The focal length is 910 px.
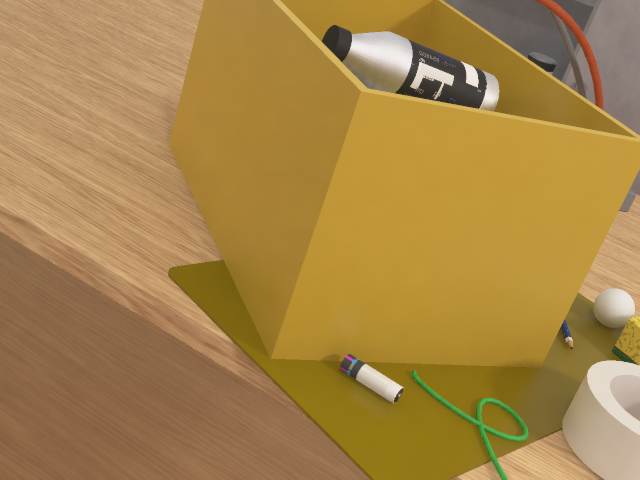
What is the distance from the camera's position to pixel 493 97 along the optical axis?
0.826 meters

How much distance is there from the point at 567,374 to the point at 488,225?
19.5cm

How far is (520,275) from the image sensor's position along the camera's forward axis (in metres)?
0.738

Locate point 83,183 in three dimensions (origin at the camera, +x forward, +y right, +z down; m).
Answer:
(0.857, -0.223, -0.053)

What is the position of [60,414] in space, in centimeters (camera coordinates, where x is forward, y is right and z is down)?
(165.1, -47.1, 31.6)

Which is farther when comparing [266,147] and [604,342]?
[604,342]

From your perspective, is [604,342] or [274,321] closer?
[274,321]

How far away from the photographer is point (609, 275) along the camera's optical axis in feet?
3.447

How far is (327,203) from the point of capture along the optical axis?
2.085 ft

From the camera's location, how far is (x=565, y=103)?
794 mm

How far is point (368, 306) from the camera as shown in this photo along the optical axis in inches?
27.51

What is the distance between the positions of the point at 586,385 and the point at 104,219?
0.432 metres

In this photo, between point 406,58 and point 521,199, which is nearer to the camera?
point 521,199

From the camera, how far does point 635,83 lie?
2060 mm

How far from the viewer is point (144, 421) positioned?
170.3cm

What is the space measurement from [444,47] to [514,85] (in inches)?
5.50

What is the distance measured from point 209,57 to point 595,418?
49.0cm
